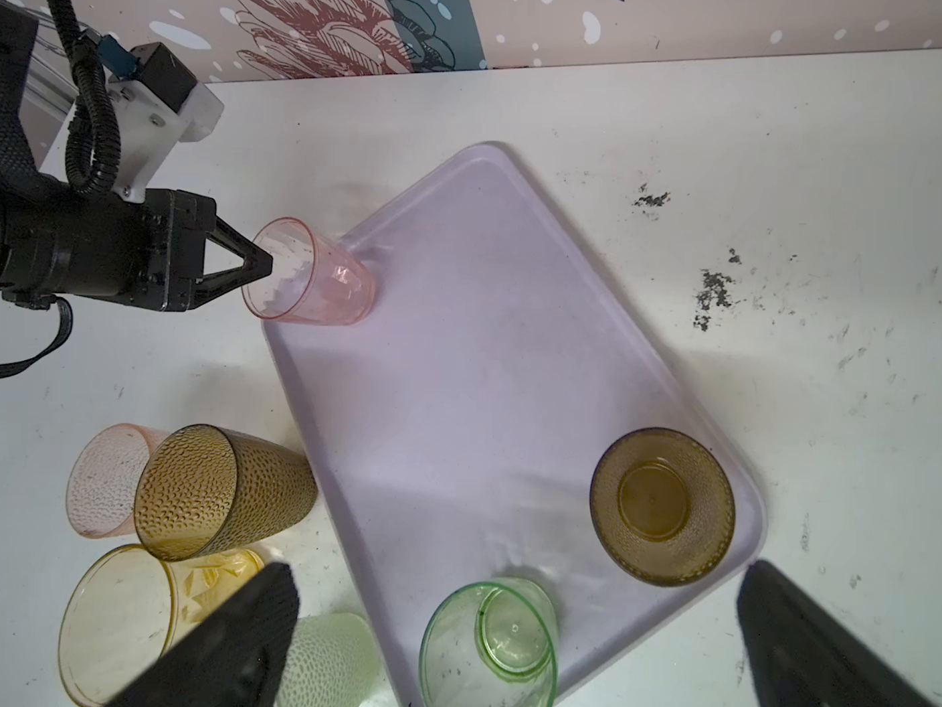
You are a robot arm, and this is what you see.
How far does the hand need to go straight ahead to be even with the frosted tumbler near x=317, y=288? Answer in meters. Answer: 0.253 m
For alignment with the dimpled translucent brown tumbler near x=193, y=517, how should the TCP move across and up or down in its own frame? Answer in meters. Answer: 0.227 m left; 0.170 m down
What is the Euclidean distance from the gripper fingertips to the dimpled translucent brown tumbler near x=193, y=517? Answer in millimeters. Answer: 329 mm
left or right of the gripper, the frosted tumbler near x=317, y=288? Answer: left
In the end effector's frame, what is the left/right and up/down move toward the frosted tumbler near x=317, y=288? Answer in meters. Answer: 0.147 m left; 0.042 m down
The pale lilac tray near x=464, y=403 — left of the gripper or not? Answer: yes
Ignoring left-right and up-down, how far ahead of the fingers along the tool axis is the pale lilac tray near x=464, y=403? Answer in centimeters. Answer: 23.5 cm
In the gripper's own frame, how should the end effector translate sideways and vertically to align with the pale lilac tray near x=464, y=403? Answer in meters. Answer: 0.040 m left; 0.127 m down
